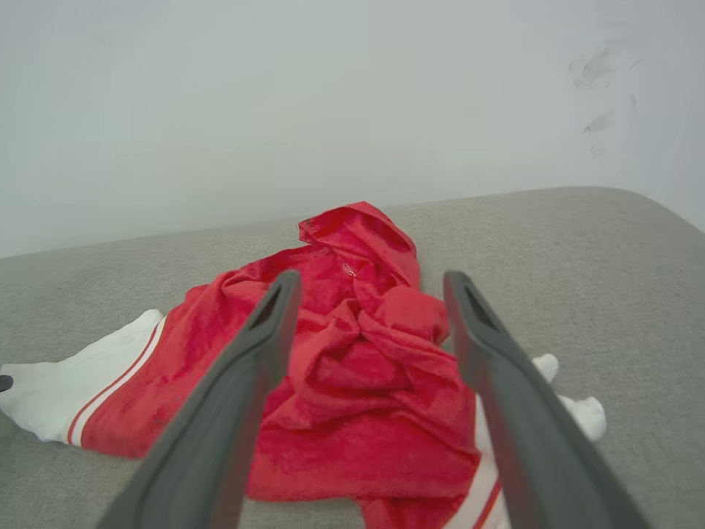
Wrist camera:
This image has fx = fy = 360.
Q: which of the spot at (192, 319) and the spot at (322, 467) does the camera see from farther away
A: the spot at (192, 319)
Q: I want to know how far the spot at (355, 333) is from the camera.
A: 0.215 meters
Q: depth from camera for the spot at (640, 220)
A: 0.367 meters
Q: Find the depth of the spot at (531, 285).
A: 0.304 meters
